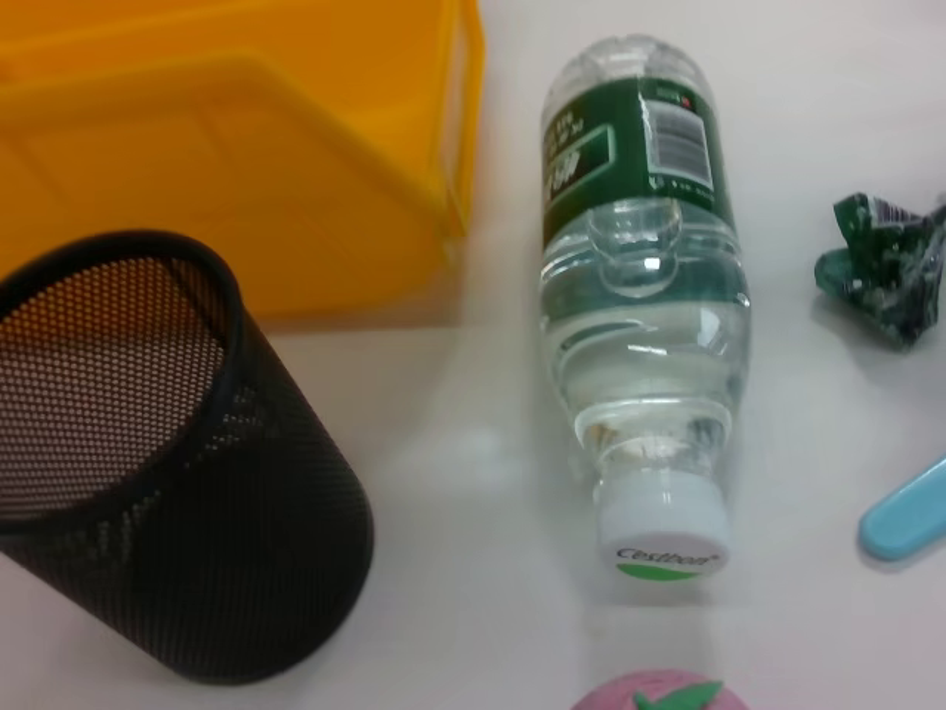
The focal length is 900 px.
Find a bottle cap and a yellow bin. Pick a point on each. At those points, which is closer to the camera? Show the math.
Bottle cap: pixel (661, 518), depth: about 21.5 cm
Yellow bin: pixel (297, 133), depth: about 25.6 cm
Comparison: 21.5 < 25.6
Closer to the camera: bottle cap
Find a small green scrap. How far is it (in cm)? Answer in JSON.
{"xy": [889, 272], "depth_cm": 27.3}
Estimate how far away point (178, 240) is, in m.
0.222
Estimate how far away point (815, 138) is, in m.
0.338
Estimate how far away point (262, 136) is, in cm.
25.9
